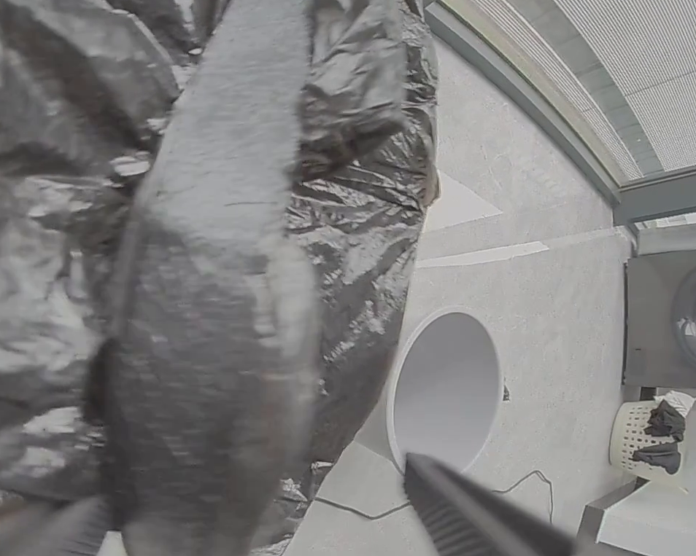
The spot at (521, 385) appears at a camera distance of 99.8 centimeters.
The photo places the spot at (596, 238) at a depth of 146.0 centimeters.
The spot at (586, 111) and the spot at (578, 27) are 40.4 centimeters apart.
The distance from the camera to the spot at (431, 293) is 79.5 centimeters.
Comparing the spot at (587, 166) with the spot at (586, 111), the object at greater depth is the spot at (587, 166).
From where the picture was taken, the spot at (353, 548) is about 63.4 centimeters away.
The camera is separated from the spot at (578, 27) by 85.7 centimeters.
